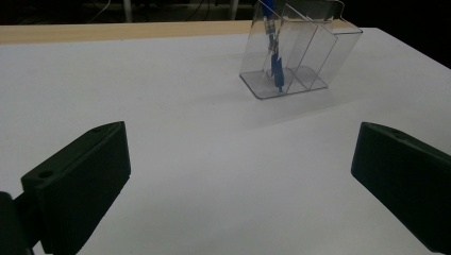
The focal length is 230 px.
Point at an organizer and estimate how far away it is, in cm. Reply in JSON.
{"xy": [302, 39], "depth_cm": 24.9}
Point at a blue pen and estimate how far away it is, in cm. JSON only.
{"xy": [278, 65], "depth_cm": 26.5}
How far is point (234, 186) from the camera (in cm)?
20.6
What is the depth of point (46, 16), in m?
1.432
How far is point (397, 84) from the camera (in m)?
0.389
